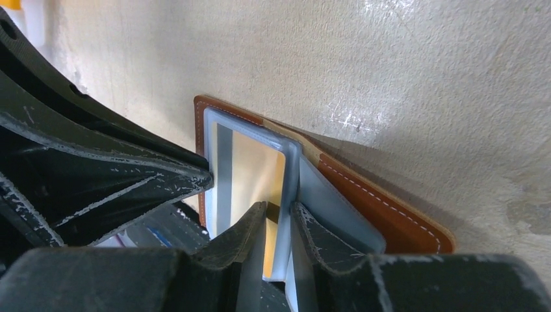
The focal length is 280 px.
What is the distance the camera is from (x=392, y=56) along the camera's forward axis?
3.77 inches

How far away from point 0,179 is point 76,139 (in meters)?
0.03

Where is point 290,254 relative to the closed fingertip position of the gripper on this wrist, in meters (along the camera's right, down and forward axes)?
(0.007, 0.025, 0.004)

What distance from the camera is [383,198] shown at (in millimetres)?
111

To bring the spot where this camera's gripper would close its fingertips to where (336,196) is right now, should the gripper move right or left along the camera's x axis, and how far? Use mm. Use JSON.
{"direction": "right", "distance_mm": 25}

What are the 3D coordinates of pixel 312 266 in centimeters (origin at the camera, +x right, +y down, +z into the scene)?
(0.7, 2.4, 6.2)

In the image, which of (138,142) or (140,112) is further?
(140,112)

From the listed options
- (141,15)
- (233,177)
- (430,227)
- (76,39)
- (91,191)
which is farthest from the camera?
(76,39)

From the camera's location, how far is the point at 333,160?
0.12m

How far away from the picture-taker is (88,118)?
0.428 ft

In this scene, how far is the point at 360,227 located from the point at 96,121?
0.424ft

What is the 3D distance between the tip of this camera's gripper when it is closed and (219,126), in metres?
0.06

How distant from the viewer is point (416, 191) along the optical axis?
106 millimetres

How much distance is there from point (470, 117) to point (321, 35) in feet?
0.20

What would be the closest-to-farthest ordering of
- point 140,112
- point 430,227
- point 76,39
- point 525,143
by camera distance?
point 525,143, point 430,227, point 140,112, point 76,39

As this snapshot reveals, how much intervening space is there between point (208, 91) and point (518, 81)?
148mm

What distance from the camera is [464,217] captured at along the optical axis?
0.319ft

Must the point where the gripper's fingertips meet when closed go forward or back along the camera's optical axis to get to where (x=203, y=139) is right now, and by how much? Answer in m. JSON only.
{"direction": "forward", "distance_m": 0.037}

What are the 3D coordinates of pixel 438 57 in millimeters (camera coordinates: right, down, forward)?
(49, -32, 87)

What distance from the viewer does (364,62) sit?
10.3cm

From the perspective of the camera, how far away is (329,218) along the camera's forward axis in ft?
0.40

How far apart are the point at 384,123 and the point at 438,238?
0.153 feet

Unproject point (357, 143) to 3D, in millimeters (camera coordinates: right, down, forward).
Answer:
(32, -7, 116)

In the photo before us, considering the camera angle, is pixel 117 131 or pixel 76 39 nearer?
pixel 117 131

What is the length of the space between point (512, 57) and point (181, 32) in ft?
0.54

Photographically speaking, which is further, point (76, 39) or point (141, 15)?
point (76, 39)

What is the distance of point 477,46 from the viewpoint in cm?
8.0
